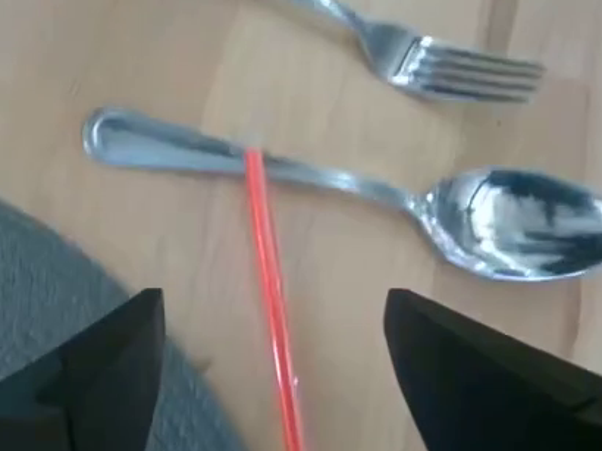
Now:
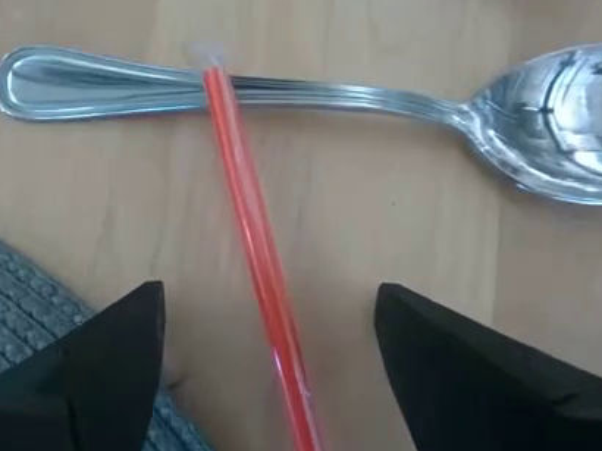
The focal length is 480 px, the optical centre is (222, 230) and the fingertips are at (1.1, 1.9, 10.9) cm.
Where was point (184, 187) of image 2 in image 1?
[216, 229]
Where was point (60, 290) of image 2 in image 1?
[122, 291]
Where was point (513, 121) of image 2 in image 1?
[449, 214]
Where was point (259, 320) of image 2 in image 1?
[266, 330]
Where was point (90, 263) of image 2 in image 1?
[145, 275]
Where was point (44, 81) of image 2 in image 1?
[122, 136]
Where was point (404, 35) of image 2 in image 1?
[385, 139]
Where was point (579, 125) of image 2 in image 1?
[487, 222]
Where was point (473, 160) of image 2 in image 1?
[420, 237]
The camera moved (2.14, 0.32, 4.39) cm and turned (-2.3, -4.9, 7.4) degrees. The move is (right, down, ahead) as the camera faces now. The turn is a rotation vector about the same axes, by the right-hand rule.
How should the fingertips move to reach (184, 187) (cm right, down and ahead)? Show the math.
Match in image 1: (216, 229)
Lens distortion: small
Corrected for the turn = (216, 229) rotated by (2.3, 4.9, -7.4) degrees = (256, 208)
Shift in x = 256 - 184 = 72 px
Pixels from centre = 256 - 222 = 34 px
Depth = (focal length × move right - pixels from centre × move ahead) / shift = (480 × 2.14 - 34 × 4.39) / 72 = (1027.2 - 149.26) / 72 = 877.94 / 72 = 12.2 cm
Right of the camera = (x - centre x) × depth / focal length = (184 - 222) × 12.2 / 480 = -1.0 cm
Down from the camera = (y - centre y) × depth / focal length = (187 - 230) × 12.2 / 480 = -1.1 cm
Offset = (right, down, depth) - fingertips = (-1.0, -1.1, 12.2) - (1.1, 1.9, 10.9) = (-2.1, -3.0, 1.3) cm
Between the fingers? no
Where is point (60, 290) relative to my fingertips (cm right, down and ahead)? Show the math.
Match in image 1: (122, 291)
Lens distortion: small
Corrected for the turn = (122, 291) rotated by (2.3, 4.9, -7.4) degrees = (172, 280)
Shift in x = 172 - 60 = 112 px
Pixels from centre = 172 - 222 = -50 px
Depth = (focal length × move right - pixels from centre × move ahead) / shift = (480 × 2.14 - (-50) × 4.39) / 112 = (1027.2 - (-219.5)) / 112 = 1246.7 / 112 = 11.1 cm
Right of the camera = (x - centre x) × depth / focal length = (60 - 222) × 11.1 / 480 = -3.7 cm
Down from the camera = (y - centre y) × depth / focal length = (290 - 230) × 11.1 / 480 = 1.4 cm
Offset = (right, down, depth) - fingertips = (-3.7, 1.4, 11.1) - (1.1, 1.9, 10.9) = (-4.8, -0.5, 0.2) cm
Between the fingers? maybe
